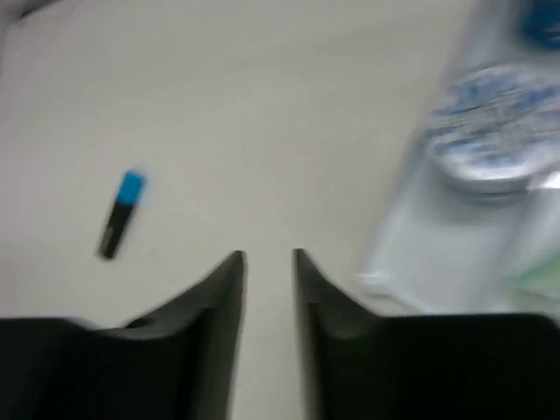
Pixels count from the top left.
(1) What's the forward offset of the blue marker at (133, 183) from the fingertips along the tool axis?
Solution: It's 0.187 m.
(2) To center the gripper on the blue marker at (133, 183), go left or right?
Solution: Left, as far as I can tell.
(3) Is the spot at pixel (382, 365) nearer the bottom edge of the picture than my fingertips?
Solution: Yes.
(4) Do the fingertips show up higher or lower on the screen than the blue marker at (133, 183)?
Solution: The fingertips are lower in the picture.
